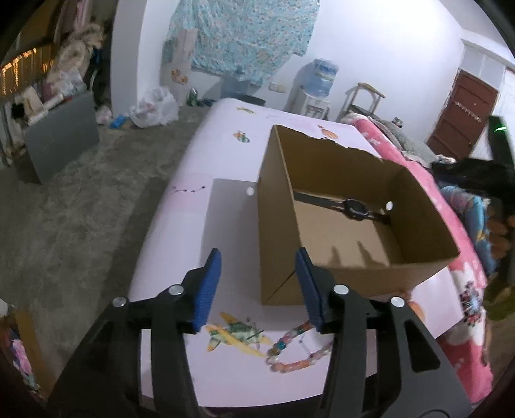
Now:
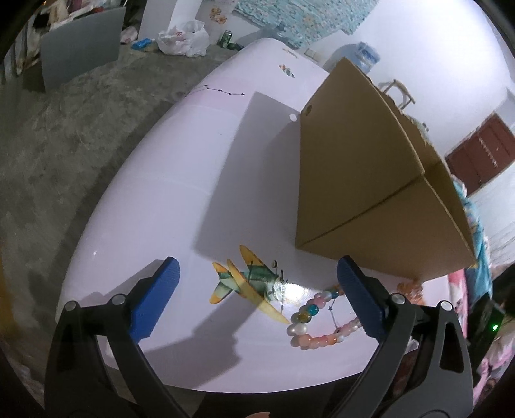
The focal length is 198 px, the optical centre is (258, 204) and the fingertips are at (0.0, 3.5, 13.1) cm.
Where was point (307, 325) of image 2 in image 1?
[279, 356]
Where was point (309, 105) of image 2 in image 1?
[260, 178]
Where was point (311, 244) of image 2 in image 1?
[272, 299]
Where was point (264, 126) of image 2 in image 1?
[225, 212]
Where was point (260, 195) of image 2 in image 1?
[230, 273]
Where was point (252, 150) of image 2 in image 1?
[218, 239]
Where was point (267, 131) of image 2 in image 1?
[230, 213]
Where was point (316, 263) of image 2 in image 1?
[280, 312]
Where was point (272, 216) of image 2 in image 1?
[241, 286]
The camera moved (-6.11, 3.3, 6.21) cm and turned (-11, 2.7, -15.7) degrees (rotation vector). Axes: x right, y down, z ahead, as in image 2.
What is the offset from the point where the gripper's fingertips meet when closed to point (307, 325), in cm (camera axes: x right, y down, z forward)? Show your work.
Same point in image 1: (279, 356)
Lens distortion: too large to triangulate
Depth ≈ 12.8 cm
Right of the camera ≈ 3.7 cm
Down from the camera ≈ 9.3 cm
From the fingertips = (right, down, depth) − fingertips = (3.7, 9.3, 12.8) − (0.0, 3.5, 13.1) = (3.7, 5.8, -0.3) cm
If I closed now, would that point be between the fingertips? no
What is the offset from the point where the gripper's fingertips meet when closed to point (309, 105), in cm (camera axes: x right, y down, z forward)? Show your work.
Same point in image 1: (260, 178)
Lens distortion: too large to triangulate
Depth ≈ 23.3 cm
Right of the camera ≈ 6.7 cm
Down from the camera ≈ -13.1 cm
From the fingertips = (right, down, depth) − fingertips = (6.7, -13.1, 23.3) − (0.0, 3.5, 13.1) = (6.7, -16.6, 10.2) cm
If I closed now, would that point be between the fingertips? no
